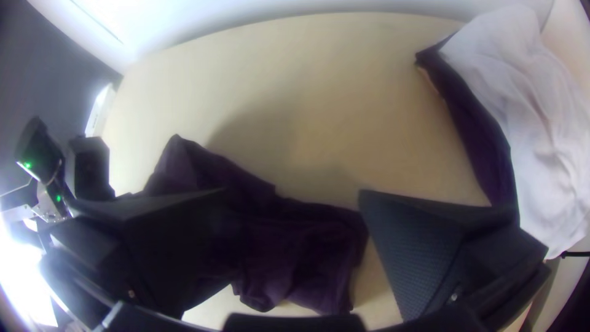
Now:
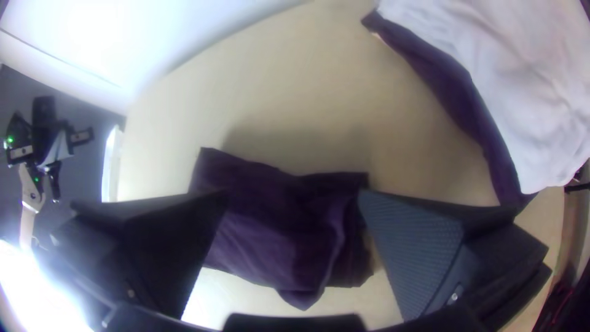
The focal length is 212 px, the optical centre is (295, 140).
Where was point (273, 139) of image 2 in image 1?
[285, 155]
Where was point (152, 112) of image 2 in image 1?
[149, 82]
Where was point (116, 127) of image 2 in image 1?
[109, 85]
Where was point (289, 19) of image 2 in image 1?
[327, 24]
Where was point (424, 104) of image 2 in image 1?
[453, 159]
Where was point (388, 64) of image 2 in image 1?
[426, 107]
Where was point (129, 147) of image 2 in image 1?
[117, 112]
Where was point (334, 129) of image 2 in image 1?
[357, 162]
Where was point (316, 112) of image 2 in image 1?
[341, 137]
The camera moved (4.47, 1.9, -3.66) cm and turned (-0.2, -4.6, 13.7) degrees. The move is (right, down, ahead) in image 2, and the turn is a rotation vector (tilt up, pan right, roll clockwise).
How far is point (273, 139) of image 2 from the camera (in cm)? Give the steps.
Same point in image 1: (285, 155)
Lens distortion: small
Without the rotation = (285, 155) rotated by (0.2, 4.6, -13.7) degrees = (306, 154)
Disparity in x = 306 − 273 = 33 px
Pixels from centre = 306 − 295 = 11 px
Depth = (focal length × move right − pixels from centre × move ahead) / disparity = (212 × 4.47 − 11 × (-3.66)) / 33 = (947.64 − (-40.26)) / 33 = 987.9 / 33 = 29.9 cm
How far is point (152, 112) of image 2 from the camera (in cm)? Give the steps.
Same point in image 1: (149, 82)
Lens distortion: too large to triangulate
Depth ≈ 54.2 cm
